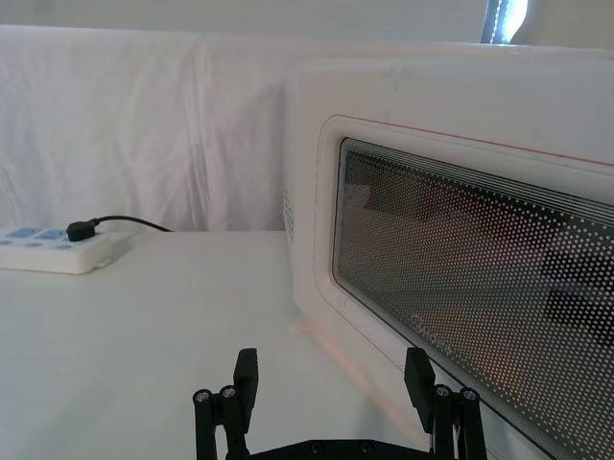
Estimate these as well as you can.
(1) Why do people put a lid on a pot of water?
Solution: A lid traps heat so the water boils faster.
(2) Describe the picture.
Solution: A black gripper reaches over a white table holding a white microwave and, to the left, a white power strip with a black plug in it, with a white cloth behind.
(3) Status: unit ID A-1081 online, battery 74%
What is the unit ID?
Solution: A-1081
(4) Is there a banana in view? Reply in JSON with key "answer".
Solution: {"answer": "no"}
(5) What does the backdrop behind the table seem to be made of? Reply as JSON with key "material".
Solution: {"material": "fabric"}
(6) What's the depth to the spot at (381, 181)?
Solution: 0.247 m
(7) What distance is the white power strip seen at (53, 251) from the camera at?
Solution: 0.466 m
